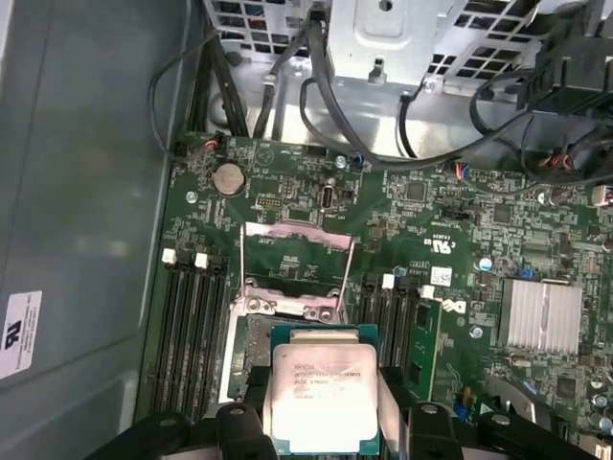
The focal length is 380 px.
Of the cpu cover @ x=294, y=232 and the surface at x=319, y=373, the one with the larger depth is the cpu cover @ x=294, y=232.
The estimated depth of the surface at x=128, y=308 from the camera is 222 mm.
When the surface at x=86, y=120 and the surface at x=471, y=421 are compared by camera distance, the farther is the surface at x=471, y=421.
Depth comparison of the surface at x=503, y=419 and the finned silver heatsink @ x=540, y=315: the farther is the finned silver heatsink @ x=540, y=315.
